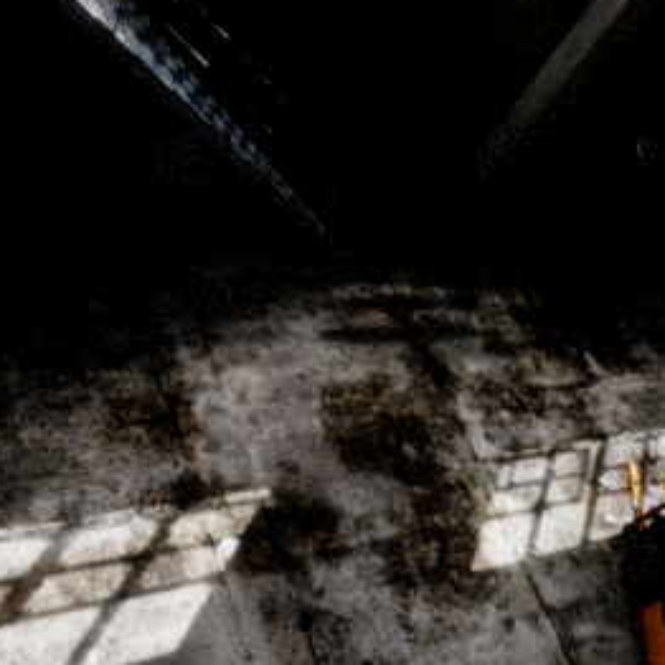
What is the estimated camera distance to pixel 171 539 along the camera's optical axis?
6.75 meters

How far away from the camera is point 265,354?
334 inches

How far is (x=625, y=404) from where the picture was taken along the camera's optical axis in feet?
35.5

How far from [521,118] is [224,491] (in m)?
6.83

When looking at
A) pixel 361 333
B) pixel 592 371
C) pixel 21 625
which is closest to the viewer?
pixel 21 625

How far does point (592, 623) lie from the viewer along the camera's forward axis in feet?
27.0

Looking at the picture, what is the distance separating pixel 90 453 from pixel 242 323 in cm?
231

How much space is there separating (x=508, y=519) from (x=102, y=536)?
4323 mm

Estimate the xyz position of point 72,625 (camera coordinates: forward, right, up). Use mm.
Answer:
(5973, -1937, -2215)

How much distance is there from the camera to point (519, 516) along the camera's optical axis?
8.68 metres

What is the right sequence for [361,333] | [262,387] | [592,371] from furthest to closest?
[592,371]
[361,333]
[262,387]

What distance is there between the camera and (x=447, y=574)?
25.5 feet

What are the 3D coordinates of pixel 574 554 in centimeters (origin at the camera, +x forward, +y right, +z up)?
(871, 267, -248)

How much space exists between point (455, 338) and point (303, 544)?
3.77 meters

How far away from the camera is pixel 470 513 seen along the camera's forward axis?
8.40m

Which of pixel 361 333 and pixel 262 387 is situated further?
pixel 361 333

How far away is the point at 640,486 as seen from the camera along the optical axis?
32.3 feet

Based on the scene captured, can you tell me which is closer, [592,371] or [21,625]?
[21,625]

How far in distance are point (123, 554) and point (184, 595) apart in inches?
23.3

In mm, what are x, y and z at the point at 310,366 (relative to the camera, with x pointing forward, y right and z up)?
(8666, -220, -406)

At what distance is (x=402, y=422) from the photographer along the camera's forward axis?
28.8 feet

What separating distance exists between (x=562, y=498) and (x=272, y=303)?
13.1 ft
